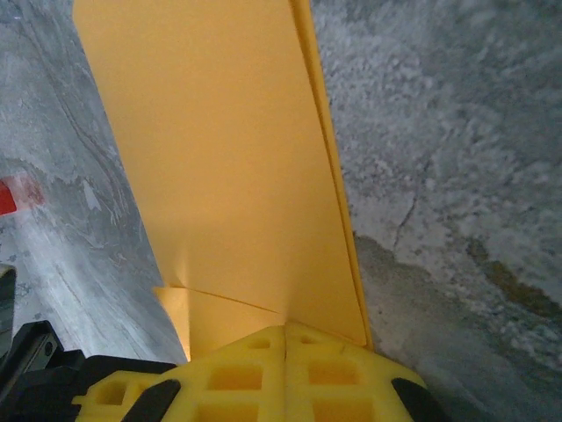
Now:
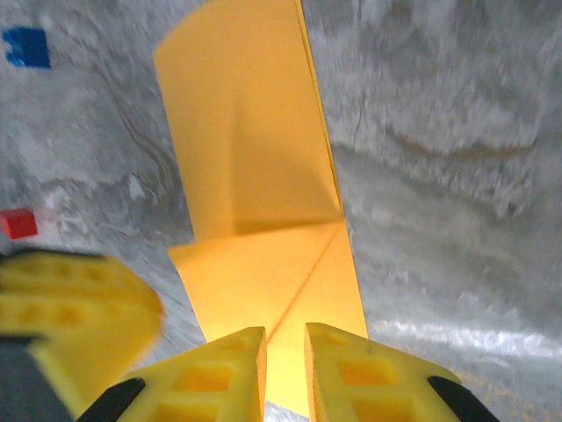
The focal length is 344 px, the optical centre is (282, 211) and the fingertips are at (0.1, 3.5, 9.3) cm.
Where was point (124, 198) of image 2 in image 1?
[82, 203]
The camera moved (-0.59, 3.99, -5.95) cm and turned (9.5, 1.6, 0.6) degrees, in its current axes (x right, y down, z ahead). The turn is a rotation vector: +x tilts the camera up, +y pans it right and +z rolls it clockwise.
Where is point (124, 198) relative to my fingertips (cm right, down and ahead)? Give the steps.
Match in image 1: (82, 203)
Lens distortion: small
Without the rotation = (82, 203) rotated by (-9.5, -1.6, -0.6) degrees = (67, 263)
Shift in y = 263 - 198 = 65 px
Pixels from centre = 263 - 211 = 52 px
Depth = (focal length * move down - pixels from centre * move ahead) / shift = (344 * 3.99 - 52 * (-5.95)) / 65 = (1372.56 - (-309.4)) / 65 = 1681.96 / 65 = 25.9 cm
Right of the camera = (x - centre x) * depth / focal length = (124 - 282) * 25.9 / 344 = -11.9 cm
Down from the camera = (y - centre y) * depth / focal length = (198 - 211) * 25.9 / 344 = -1.0 cm
From the fingertips = (right, down, depth) - fingertips = (-11.9, -1.0, 25.9) - (0.1, 3.5, 9.3) = (-12.0, -4.5, 16.6) cm
Between the fingers? no
